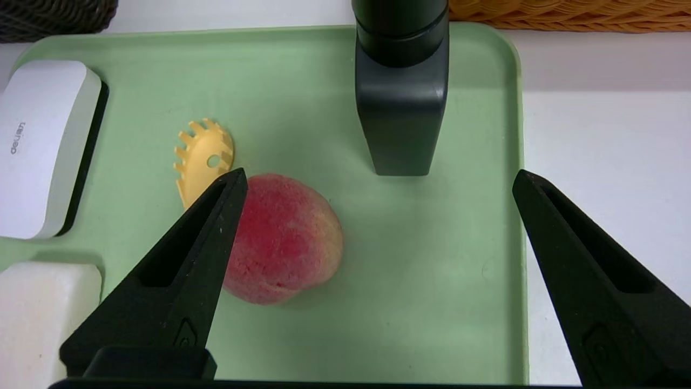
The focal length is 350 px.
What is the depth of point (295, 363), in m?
0.213
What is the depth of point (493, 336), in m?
0.203
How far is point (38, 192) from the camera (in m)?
0.233
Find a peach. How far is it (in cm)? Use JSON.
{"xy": [286, 252], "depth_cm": 15.9}
